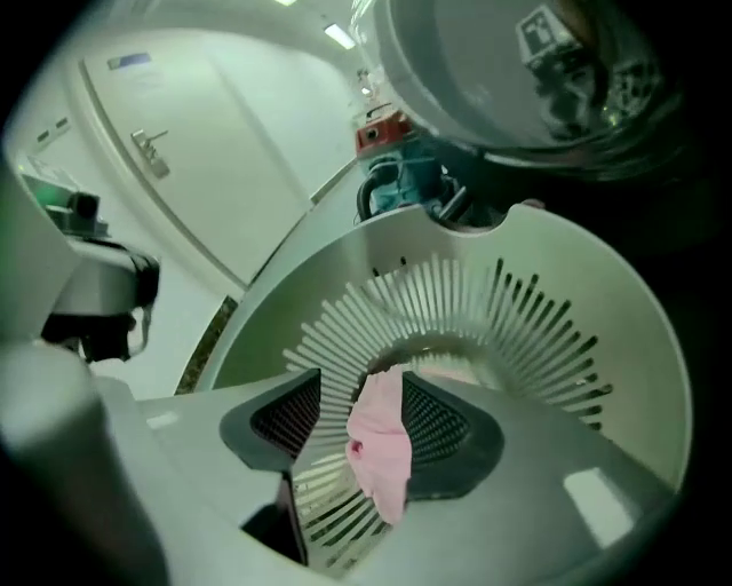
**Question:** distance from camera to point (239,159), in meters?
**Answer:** 0.836 m

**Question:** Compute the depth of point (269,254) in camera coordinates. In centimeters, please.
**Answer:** 113.9 cm

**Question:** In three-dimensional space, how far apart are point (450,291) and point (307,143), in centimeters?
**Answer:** 200.8 cm

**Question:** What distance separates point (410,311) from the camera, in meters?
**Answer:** 0.289 m

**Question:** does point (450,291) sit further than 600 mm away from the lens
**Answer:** nope

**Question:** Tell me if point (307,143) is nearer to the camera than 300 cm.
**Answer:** yep

